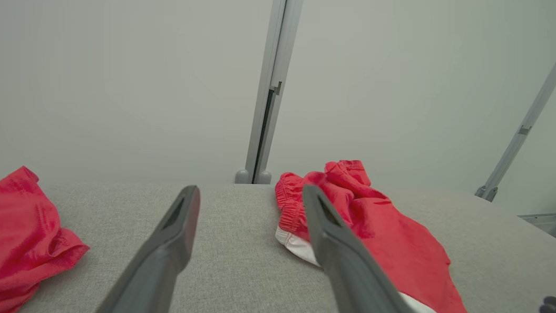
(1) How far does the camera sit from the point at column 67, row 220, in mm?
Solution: Approximately 256 millimeters
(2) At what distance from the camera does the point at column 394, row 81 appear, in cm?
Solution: Approximately 78.1 centimeters
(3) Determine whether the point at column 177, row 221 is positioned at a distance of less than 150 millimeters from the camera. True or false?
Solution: True
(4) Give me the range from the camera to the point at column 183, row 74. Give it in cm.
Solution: Approximately 59.9 centimeters
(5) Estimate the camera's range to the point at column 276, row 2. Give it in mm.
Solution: Approximately 606 millimeters
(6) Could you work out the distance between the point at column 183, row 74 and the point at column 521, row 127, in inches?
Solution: Approximately 47.4 inches
